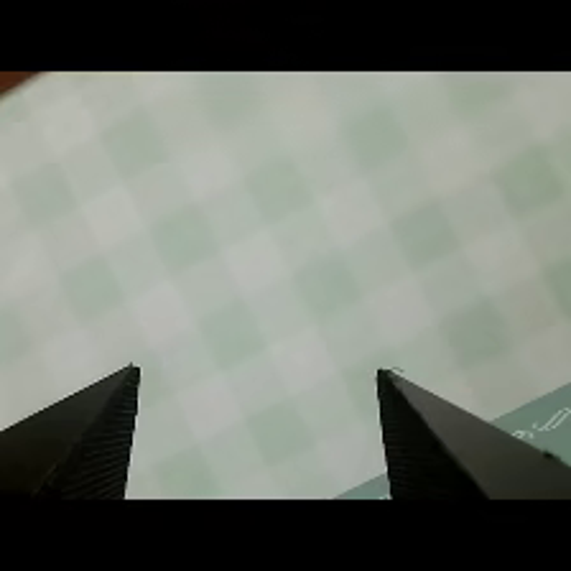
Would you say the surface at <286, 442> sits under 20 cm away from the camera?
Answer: no
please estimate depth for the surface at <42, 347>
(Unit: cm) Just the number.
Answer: 44.8
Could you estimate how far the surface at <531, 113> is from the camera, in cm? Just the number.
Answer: 41.4
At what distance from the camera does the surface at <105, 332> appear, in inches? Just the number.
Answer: 17.5
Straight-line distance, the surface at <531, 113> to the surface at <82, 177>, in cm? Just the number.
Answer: 31.6
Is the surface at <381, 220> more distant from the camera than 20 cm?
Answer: yes
